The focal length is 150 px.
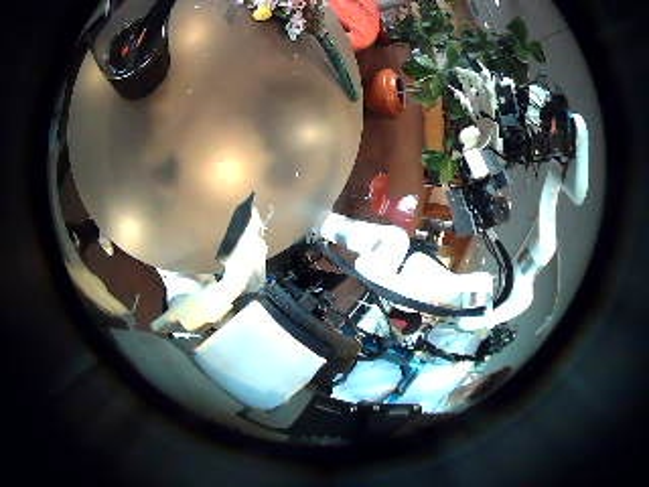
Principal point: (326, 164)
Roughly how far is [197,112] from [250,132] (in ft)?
0.364

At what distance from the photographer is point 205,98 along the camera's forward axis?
0.717 ft

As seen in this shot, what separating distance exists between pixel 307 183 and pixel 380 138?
2183 mm

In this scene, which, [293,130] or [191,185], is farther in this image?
[293,130]

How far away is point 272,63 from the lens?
1.012 ft

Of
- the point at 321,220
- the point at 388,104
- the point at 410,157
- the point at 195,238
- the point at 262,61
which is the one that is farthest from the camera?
the point at 410,157

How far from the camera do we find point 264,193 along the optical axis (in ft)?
1.046

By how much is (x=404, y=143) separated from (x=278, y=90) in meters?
3.500

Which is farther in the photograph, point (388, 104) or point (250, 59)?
point (388, 104)

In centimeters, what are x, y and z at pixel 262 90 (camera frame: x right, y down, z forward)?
(-14.1, -16.3, 30.0)

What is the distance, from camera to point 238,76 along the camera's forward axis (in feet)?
0.843

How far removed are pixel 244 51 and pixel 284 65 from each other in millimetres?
107

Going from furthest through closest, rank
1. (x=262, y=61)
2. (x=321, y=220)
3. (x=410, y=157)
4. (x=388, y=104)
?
(x=410, y=157) → (x=388, y=104) → (x=321, y=220) → (x=262, y=61)

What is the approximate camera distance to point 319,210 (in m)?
0.442

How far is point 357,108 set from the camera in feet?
1.862

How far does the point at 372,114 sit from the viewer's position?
213.2 centimetres

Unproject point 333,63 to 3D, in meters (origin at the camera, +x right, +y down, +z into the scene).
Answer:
(0.020, -0.304, 0.410)

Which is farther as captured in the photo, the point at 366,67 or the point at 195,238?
the point at 366,67

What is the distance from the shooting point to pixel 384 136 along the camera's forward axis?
8.041ft

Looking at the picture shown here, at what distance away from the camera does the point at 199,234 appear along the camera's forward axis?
21.7 cm

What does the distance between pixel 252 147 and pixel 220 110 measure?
9.7cm

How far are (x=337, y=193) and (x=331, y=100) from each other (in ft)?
0.985

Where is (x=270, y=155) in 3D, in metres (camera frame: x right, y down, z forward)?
(-0.124, -0.021, 0.326)
